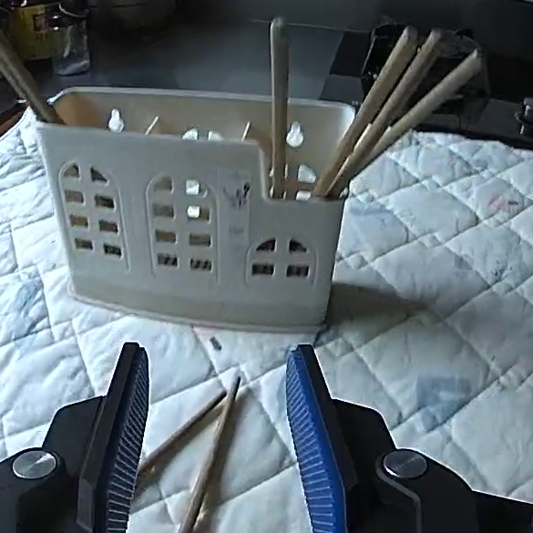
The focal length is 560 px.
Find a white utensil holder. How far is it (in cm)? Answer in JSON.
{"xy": [169, 219], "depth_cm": 34.2}
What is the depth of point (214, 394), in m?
0.33
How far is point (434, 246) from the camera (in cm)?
45.4
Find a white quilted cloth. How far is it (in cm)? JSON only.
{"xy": [494, 309], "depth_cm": 38.4}
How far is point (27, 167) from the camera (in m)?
0.58
